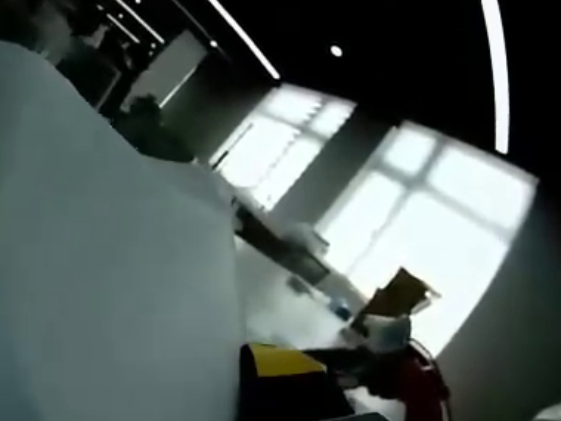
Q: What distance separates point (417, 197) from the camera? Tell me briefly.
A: Looking through the camera, point (417, 197) is about 273.6 cm away.
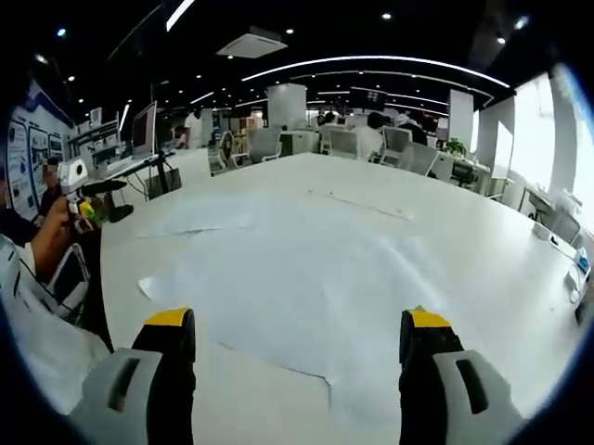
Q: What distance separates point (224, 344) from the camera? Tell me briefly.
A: Looking through the camera, point (224, 344) is about 17.2 cm away.
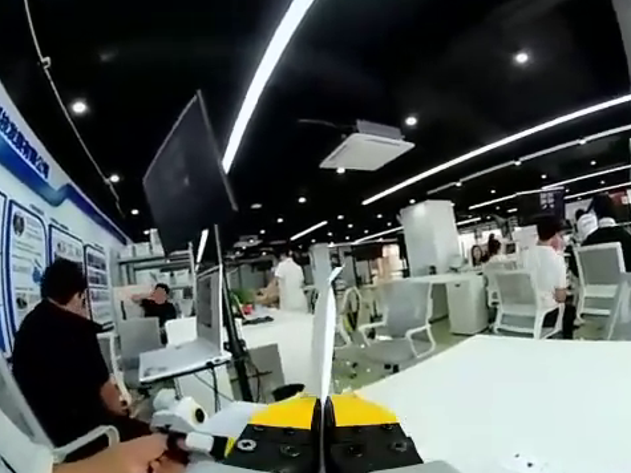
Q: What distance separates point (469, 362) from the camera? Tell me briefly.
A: Looking through the camera, point (469, 362) is about 68.1 cm away.
